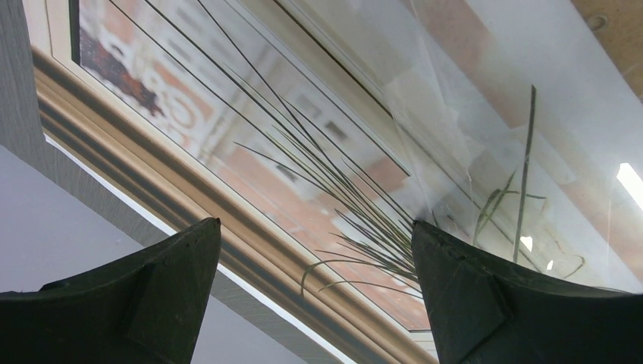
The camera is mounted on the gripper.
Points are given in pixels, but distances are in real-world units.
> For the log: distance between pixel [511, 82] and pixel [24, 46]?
Around 24.3cm, point to point.
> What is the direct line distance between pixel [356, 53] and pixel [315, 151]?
Best guess: 4.7cm.
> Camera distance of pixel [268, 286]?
Maybe 27.9cm.
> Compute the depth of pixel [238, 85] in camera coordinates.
13.3cm or so.
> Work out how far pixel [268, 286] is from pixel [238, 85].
Roughly 19.4cm.
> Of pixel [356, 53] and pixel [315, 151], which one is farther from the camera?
That would be pixel [315, 151].
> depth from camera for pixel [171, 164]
Depth: 20.0cm.
